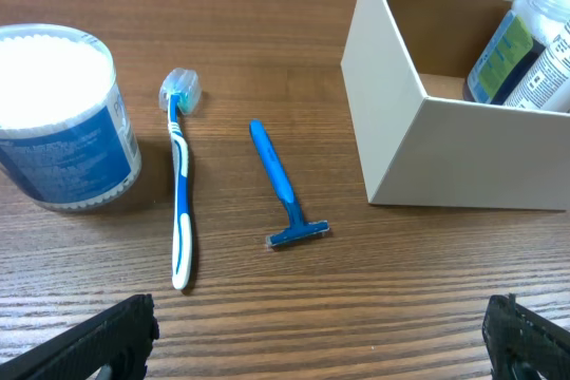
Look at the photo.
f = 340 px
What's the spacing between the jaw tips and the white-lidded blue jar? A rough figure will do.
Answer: About 165 millimeters
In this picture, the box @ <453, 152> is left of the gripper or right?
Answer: Right
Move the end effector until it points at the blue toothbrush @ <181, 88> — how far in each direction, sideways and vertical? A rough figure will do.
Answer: Left by 114 millimeters, up by 25 millimeters
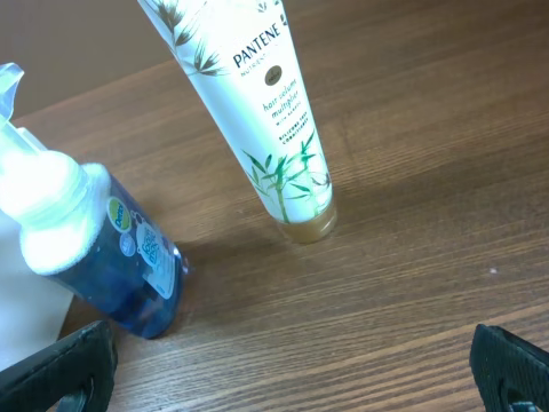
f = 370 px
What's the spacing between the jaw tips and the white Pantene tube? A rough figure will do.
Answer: About 123 millimeters
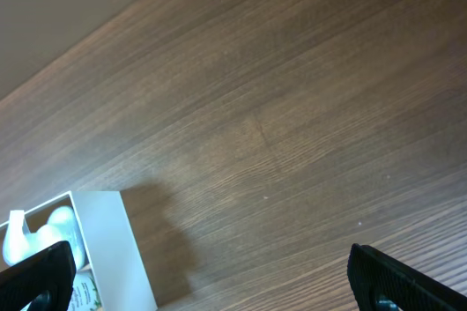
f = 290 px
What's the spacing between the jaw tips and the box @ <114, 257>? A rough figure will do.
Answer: About 327 millimeters
